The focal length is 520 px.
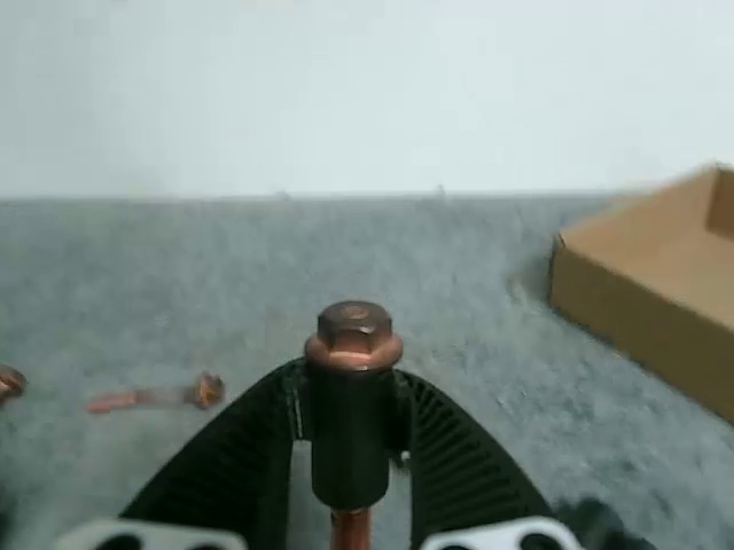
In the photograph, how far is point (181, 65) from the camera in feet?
1.453

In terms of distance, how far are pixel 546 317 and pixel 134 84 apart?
0.401 m

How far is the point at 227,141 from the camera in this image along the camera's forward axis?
0.474 meters

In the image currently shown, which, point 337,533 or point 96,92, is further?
point 96,92

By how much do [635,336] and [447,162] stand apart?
234 mm

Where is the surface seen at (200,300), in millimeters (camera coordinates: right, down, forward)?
(-126, 17, 361)

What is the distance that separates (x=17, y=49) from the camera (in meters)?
0.460

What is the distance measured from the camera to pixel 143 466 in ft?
0.816

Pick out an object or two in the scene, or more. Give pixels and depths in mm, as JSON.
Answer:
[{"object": "black sleeve", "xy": [350, 442], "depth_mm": 115}, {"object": "copper bolt", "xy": [352, 334], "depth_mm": 111}]

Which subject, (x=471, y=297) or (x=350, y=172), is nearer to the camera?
(x=471, y=297)

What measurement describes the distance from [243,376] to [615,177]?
33.4 centimetres

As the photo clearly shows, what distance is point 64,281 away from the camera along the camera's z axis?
0.401m

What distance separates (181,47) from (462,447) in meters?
0.444

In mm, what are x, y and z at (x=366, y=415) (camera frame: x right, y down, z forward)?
(-3, 31, 113)

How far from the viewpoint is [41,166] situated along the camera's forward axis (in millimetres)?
527

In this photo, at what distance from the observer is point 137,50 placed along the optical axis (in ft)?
1.454

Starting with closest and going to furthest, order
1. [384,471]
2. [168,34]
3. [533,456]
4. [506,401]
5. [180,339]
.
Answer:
[384,471] → [533,456] → [506,401] → [180,339] → [168,34]

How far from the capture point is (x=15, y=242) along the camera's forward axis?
46.8 centimetres
